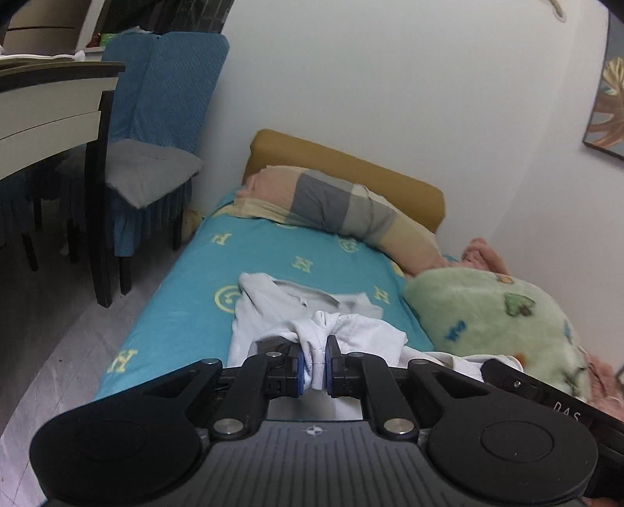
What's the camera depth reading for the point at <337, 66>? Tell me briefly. Around 95.3 centimeters.
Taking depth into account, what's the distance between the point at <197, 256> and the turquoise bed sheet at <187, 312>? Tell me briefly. Straight line: 16.9 centimeters.
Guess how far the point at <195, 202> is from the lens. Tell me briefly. Approximately 127.8 centimeters.
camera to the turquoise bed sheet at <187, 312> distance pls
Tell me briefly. About 45.0 centimeters.
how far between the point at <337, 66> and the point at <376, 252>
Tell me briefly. Best guess: 77.4 centimeters.
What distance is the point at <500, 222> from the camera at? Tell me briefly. Close to 124.0 centimeters.
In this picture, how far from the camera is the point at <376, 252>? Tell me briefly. About 86.1 centimeters from the camera.
